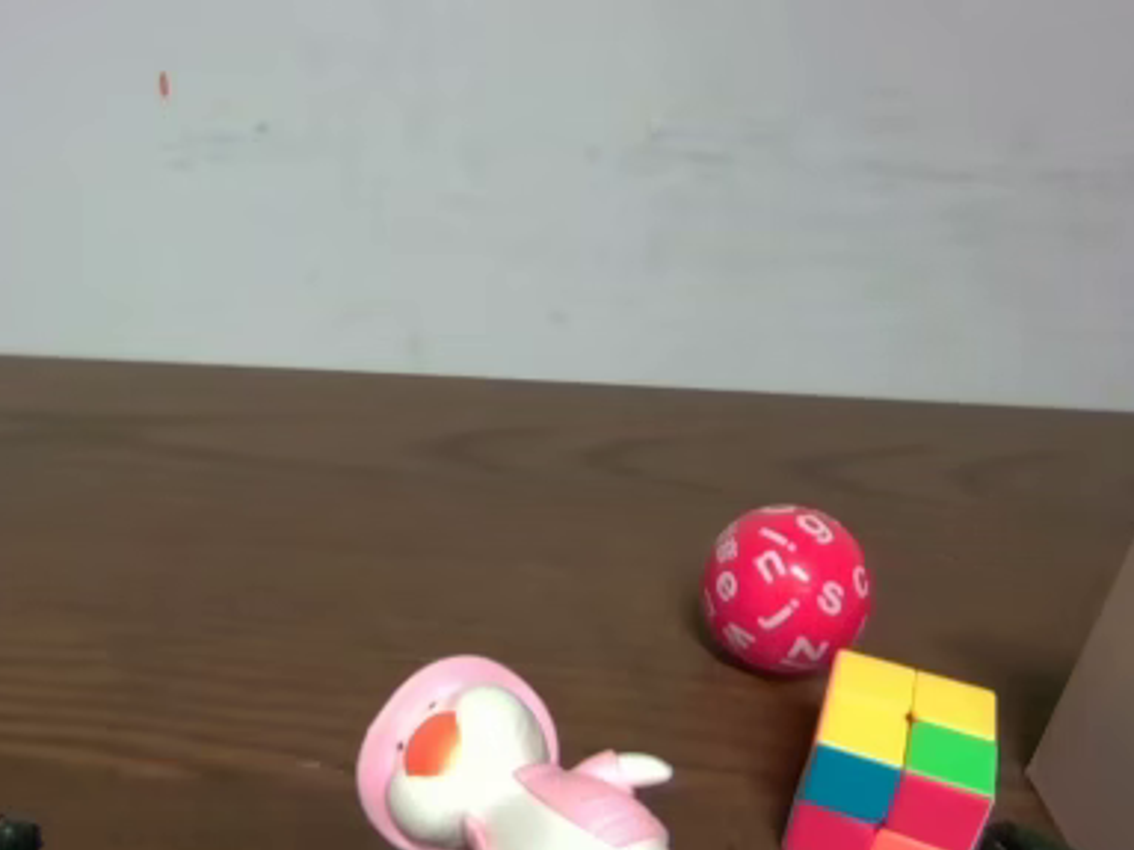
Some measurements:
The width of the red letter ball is 5.9 cm.
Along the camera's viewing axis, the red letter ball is 34.5 cm out.
